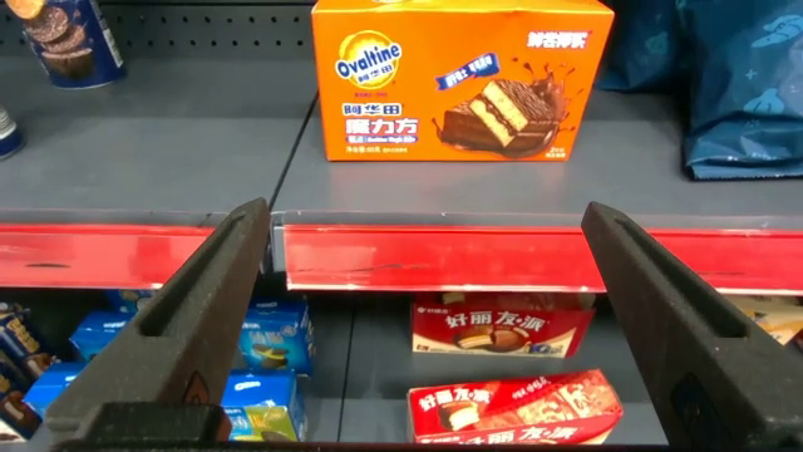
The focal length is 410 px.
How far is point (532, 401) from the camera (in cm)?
45.7
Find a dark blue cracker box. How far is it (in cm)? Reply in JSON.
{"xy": [102, 325], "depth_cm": 52.3}
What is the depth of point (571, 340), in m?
0.56
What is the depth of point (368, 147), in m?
0.28
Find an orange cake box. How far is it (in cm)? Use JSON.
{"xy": [456, 79], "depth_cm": 25.0}
